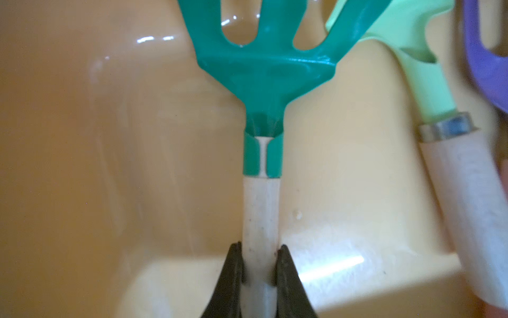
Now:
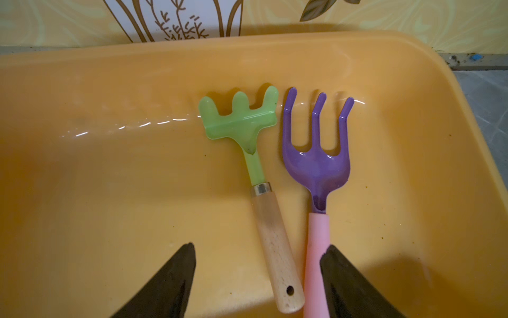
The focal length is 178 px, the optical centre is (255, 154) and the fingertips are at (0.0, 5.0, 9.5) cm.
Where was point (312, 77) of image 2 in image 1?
out of view
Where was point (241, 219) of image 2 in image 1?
[399, 172]
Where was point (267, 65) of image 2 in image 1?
out of view
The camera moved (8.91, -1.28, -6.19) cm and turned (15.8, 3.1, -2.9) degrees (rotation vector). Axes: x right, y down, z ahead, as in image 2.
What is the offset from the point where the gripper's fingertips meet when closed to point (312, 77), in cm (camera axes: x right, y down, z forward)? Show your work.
In image 1: out of view, so can't triangulate
Depth: about 16.7 cm
Right of the camera: about 5.4 cm
Down from the camera: about -6.7 cm
Offset = (right, down, depth) - fingertips = (5.4, -6.7, 16.7) - (0.0, 5.0, 9.5) = (5.4, -11.7, 7.2) cm
If I closed now, would that point be between the fingertips? no
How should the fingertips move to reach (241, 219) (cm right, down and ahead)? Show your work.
In image 1: (399, 172)
Lens distortion: small
With the camera's turn undone = (399, 172) rotated by (-15.8, -3.1, 2.9) degrees = (391, 230)
Disparity in x = 391 - 241 = 150 px
Pixels from centre = 391 - 255 = 136 px
Depth = (focal length * move right - pixels from centre * move ahead) / disparity = (178 * 8.91 - 136 * (-6.19)) / 150 = (1585.98 - (-841.84)) / 150 = 2427.82 / 150 = 16.2 cm
Right of the camera: about -1.3 cm
Down from the camera: about 5.6 cm
Offset = (right, down, depth) - fingertips = (-1.3, 5.6, 16.2) - (0.0, 5.0, 9.5) = (-1.3, 0.6, 6.7) cm
If I closed now, would that point be between the fingertips? no
